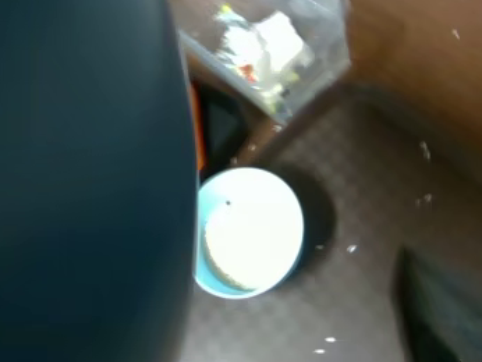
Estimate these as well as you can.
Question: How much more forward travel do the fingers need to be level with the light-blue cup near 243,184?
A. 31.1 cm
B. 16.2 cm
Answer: A

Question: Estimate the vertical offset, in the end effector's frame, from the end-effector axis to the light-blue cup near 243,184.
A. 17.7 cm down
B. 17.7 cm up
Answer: A

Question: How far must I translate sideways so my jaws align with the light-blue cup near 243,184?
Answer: 1.9 cm right

